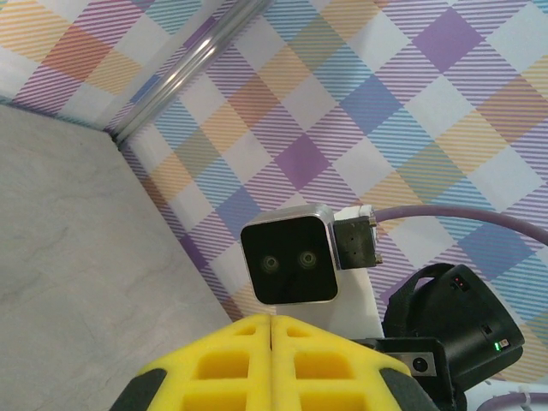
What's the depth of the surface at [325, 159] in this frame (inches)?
It's 27.2 inches away.

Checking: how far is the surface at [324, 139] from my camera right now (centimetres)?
I'd estimate 69.2 centimetres.

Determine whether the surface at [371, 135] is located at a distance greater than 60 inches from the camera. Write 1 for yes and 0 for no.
0

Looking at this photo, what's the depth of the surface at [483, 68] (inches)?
Looks like 23.9 inches.

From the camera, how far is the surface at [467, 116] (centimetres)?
Roughly 61.4 centimetres from the viewpoint.

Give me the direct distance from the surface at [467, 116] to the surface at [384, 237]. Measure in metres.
The distance is about 0.270 metres.

